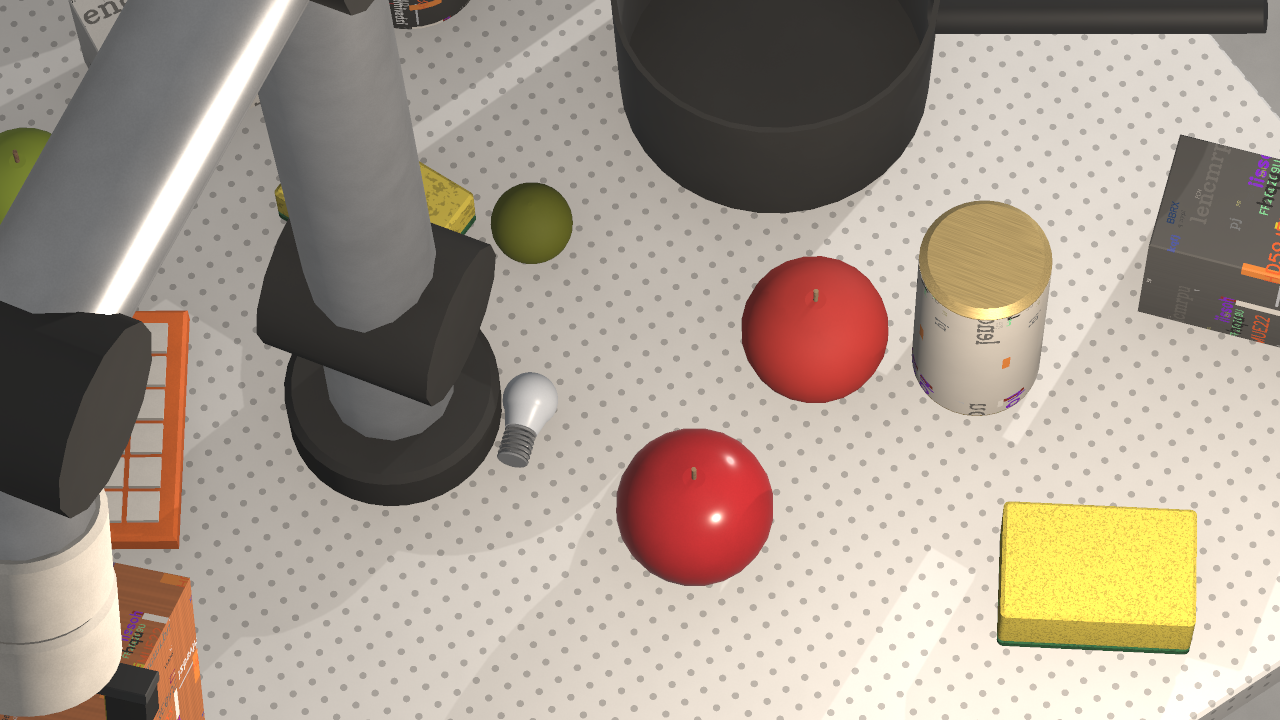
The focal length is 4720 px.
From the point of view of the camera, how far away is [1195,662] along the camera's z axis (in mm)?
2369

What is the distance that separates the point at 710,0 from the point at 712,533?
0.342 m

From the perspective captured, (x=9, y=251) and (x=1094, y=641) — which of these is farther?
(x=1094, y=641)

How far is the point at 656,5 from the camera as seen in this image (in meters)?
2.532

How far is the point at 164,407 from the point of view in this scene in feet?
7.960

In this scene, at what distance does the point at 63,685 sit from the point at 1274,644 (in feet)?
2.261

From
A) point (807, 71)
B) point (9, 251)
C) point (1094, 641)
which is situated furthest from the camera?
point (807, 71)

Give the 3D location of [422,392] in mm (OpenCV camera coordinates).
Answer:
(-105, 16, 2286)

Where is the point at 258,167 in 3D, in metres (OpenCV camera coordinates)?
(-0.202, -0.102, 2.500)

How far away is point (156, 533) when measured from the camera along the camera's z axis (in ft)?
7.861

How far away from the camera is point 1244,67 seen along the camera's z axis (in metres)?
3.572

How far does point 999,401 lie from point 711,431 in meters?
0.156

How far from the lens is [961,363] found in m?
2.372

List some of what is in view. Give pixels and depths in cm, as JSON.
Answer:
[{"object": "ball", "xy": [531, 223], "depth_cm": 243.7}, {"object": "bulb", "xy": [525, 416], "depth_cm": 240.9}]

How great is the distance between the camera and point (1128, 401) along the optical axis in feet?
7.977

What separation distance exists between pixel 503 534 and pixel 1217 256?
1.273 feet

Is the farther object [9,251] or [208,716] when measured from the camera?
[208,716]

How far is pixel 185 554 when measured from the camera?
240.6 cm
